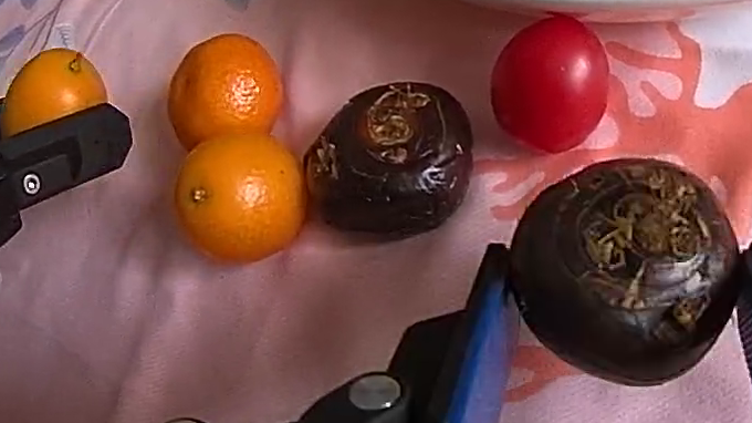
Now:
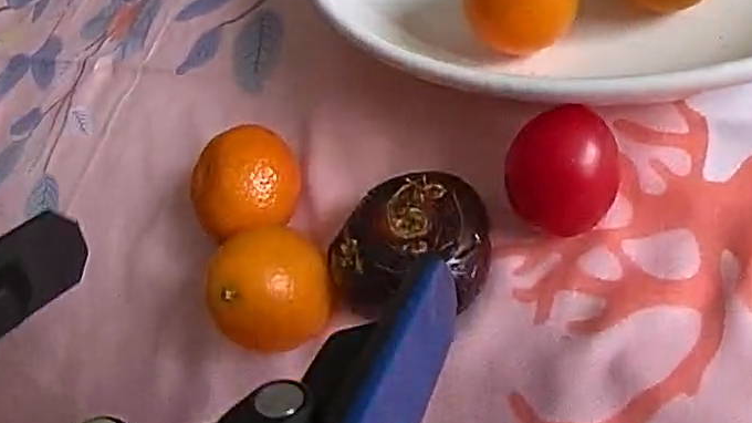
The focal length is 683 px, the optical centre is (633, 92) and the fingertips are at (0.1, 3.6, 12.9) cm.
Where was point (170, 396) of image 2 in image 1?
[131, 310]
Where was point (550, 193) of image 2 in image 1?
[536, 105]
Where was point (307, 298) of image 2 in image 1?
[280, 204]
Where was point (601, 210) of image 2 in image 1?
[587, 128]
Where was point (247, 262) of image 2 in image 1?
[218, 166]
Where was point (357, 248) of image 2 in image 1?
[334, 153]
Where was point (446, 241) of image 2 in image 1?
[426, 150]
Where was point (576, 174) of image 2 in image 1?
[565, 87]
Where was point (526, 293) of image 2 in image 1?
[506, 211]
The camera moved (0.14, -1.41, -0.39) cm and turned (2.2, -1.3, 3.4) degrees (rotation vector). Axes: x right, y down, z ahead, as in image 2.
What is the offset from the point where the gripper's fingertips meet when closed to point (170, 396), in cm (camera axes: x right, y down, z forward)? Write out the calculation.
In image 1: (131, 310)
Lens distortion: too large to triangulate
Estimated depth ≈ 15.8 cm
Right of the camera ≈ -14.2 cm
Down from the camera ≈ 9.3 cm
From the fingertips = (right, down, depth) - fingertips = (-14.2, 9.3, 15.8) - (0.1, 3.6, 12.9) = (-14.3, 5.7, 2.9) cm
Between the fingers? no
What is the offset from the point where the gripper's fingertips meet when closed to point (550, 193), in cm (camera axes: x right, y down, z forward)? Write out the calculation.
In image 1: (536, 105)
Lens distortion: small
With the camera's turn undone = (536, 105) rotated by (-2.2, 1.3, -3.4) degrees = (553, 136)
Parallax in y = 136 - 193 = -57 px
Pixels from centre = 136 - 92 = 44 px
Depth = (focal length * move down - pixels from centre * move ahead) / parallax = (683 * (-1.41) - 44 * (-0.39)) / (-57) = (-963.03 - (-17.16)) / (-57) = -945.87 / (-57) = 16.6 cm
Right of the camera = (x - centre x) * depth / focal length = (550 - 633) * 16.6 / 683 = -2.0 cm
Down from the camera = (y - centre y) * depth / focal length = (193 - 92) * 16.6 / 683 = 2.5 cm
From the fingertips = (right, down, depth) - fingertips = (-2.0, 2.5, 16.6) - (0.1, 3.6, 12.9) = (-2.1, -1.1, 3.7) cm
Between the fingers? no
